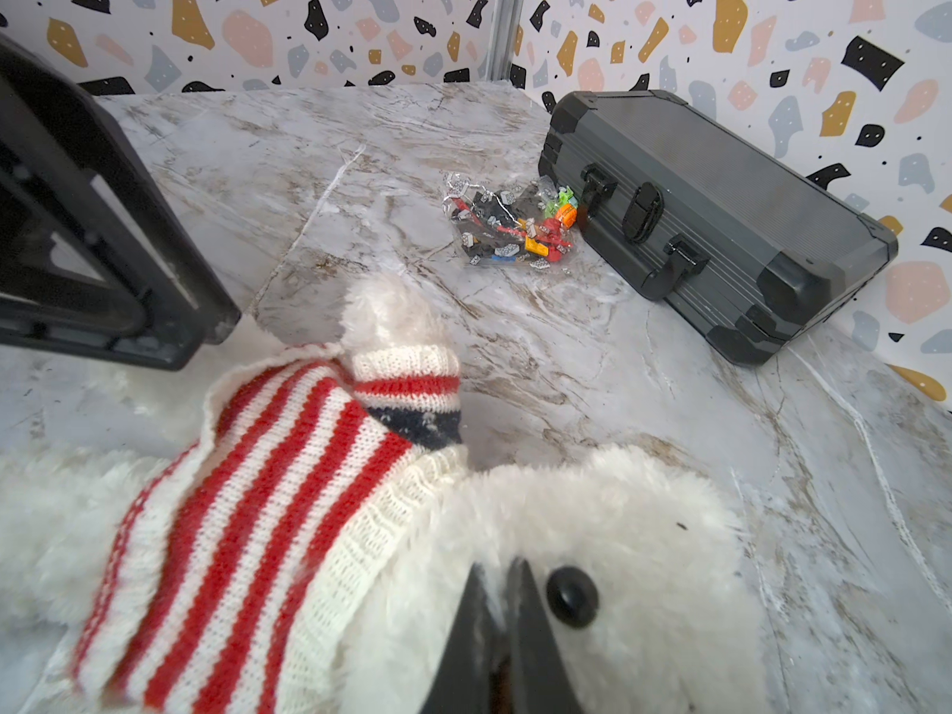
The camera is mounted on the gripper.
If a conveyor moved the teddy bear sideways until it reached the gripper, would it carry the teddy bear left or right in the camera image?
Right.
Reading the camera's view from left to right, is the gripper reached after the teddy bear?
Yes.
